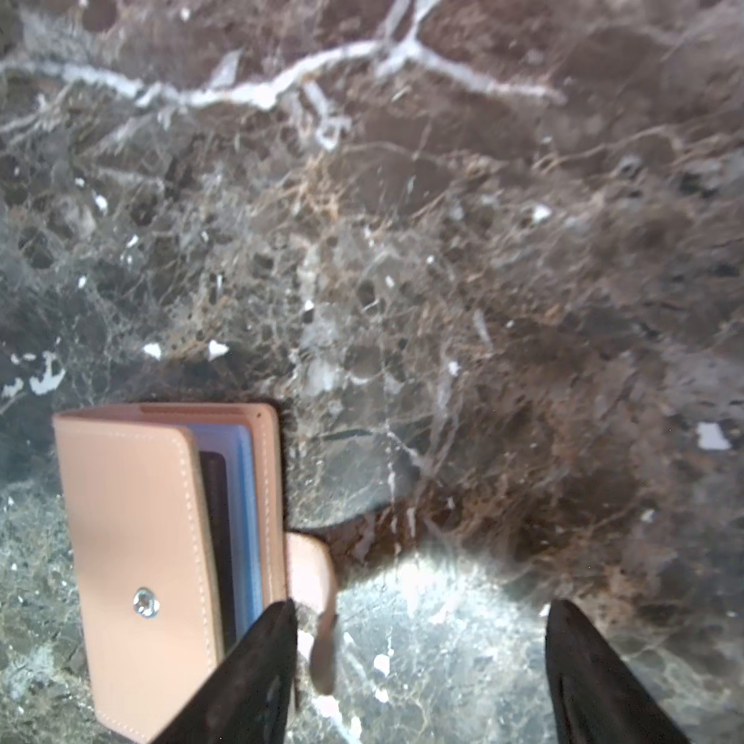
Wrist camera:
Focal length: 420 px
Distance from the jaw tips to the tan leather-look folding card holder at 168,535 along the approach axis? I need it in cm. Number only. 2.6
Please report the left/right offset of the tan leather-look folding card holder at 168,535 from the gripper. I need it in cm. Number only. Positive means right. -7.3
